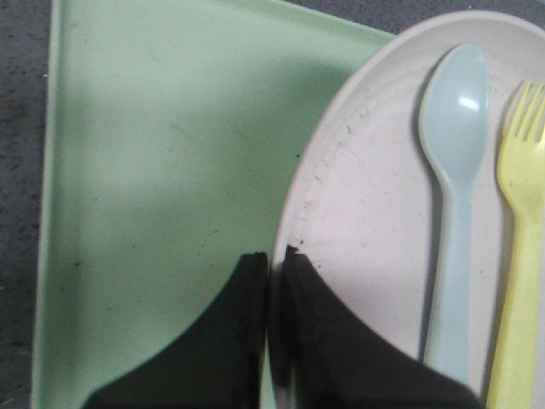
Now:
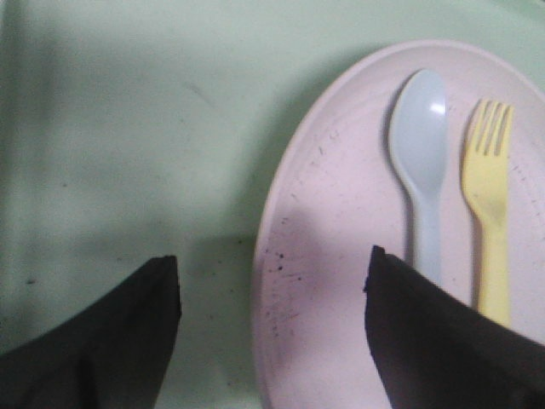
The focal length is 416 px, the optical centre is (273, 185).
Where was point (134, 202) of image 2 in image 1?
[142, 208]
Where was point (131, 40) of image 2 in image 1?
[131, 99]
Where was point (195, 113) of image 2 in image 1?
[178, 145]
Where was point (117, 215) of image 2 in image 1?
[131, 218]
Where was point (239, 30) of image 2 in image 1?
[205, 84]
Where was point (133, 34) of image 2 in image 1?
[132, 94]
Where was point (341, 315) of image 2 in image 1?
hidden
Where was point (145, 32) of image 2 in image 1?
[140, 93]
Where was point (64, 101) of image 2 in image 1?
[90, 144]
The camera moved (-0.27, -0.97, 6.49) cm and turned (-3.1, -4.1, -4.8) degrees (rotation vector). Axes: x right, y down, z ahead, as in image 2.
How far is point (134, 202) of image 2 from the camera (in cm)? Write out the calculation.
In image 1: (142, 208)
Lens distortion: small
With the camera's turn undone = (142, 208) rotated by (3.1, 4.1, 4.8) degrees = (174, 176)
Disparity in x = 174 − 134 = 40 px
Pixels from centre = 174 − 273 = -99 px
Depth = (focal length × move right − pixels from centre × move ahead) ÷ disparity = (416 × (-0.27) − (-99) × 6.49) ÷ 40 = (-112.32 − (-642.51)) ÷ 40 = 530.19 ÷ 40 = 13.3 cm
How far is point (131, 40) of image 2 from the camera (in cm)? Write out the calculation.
In image 1: (131, 99)
Lens distortion: small
With the camera's turn undone = (131, 99) rotated by (3.1, 4.1, 4.8) degrees = (170, 67)
Disparity in x = 170 − 131 = 39 px
Pixels from centre = 170 − 273 = -103 px
Depth = (focal length × move right − pixels from centre × move ahead) ÷ disparity = (416 × (-0.27) − (-103) × 6.49) ÷ 39 = (-112.32 − (-668.47)) ÷ 39 = 556.15 ÷ 39 = 14.3 cm
